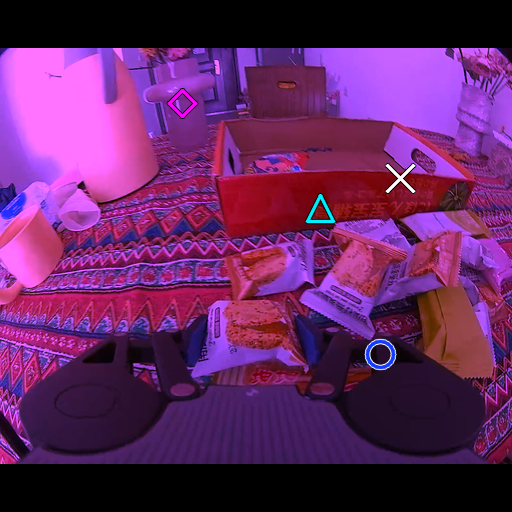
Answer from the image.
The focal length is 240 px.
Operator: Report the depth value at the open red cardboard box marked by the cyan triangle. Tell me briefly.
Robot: The open red cardboard box marked by the cyan triangle sits about 0.22 meters away.
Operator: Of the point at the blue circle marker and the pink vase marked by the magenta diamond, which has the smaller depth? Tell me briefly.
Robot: It looks like the point at the blue circle marker is nearer.
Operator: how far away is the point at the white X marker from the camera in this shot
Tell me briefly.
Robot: Somewhere near 0.19 meters.
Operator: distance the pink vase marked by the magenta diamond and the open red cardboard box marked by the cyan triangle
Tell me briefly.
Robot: Straight line: 0.37 meters.
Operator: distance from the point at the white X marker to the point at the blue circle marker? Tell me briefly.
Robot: Roughly 0.19 meters.
